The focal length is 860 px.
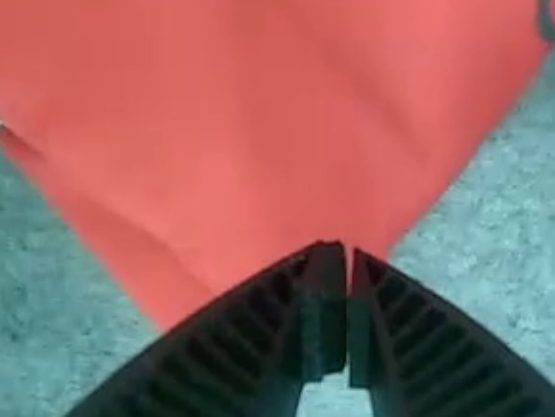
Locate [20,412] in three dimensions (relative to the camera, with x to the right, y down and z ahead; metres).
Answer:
(-0.059, 0.047, 0.219)

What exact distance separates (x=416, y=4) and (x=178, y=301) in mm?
86

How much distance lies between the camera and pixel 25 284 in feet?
0.662

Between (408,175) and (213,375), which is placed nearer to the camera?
(213,375)

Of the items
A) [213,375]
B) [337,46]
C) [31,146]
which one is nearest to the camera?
[213,375]

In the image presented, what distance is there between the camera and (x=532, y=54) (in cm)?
15.9

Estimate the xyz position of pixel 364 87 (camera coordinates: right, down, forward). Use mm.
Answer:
(15, -22, 154)

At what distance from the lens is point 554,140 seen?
0.554 feet

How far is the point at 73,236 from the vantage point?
19.5cm

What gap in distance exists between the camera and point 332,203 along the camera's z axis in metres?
0.164

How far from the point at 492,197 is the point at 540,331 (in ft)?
0.118

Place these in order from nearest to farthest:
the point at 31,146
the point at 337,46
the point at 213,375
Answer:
1. the point at 213,375
2. the point at 337,46
3. the point at 31,146

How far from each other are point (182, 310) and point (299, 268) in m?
0.073

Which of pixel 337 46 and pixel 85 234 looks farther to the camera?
pixel 85 234

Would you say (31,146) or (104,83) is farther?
(31,146)

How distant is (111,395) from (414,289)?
0.141 ft

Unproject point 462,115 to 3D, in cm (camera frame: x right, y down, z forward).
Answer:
(3.4, -1.7, 15.6)

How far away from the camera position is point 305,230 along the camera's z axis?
0.552 ft

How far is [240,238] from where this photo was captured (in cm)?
17.0

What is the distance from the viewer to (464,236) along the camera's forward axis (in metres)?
0.182

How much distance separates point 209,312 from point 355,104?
56mm

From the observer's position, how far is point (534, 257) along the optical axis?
7.17 inches
